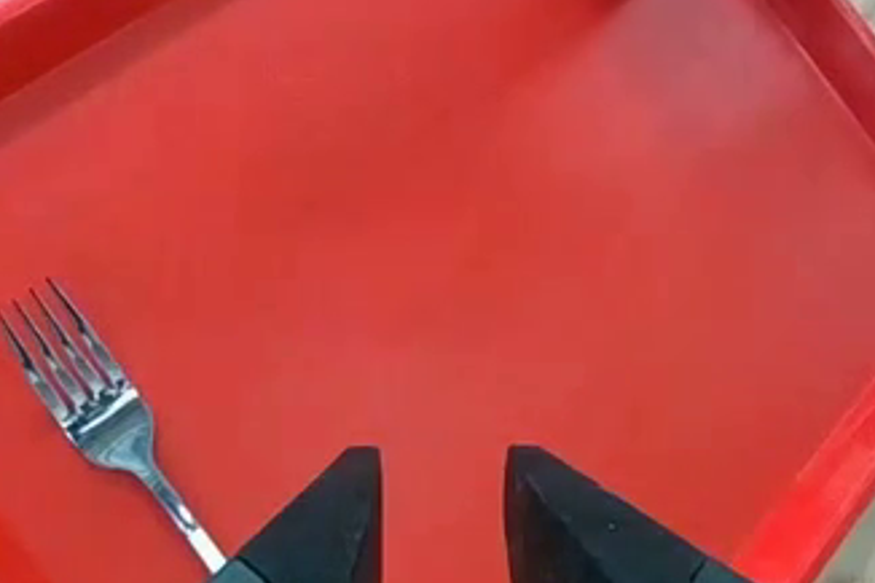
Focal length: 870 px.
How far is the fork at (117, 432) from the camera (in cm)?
27.9
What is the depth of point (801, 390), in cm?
38.8
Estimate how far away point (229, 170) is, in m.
0.317
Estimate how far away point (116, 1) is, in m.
0.304
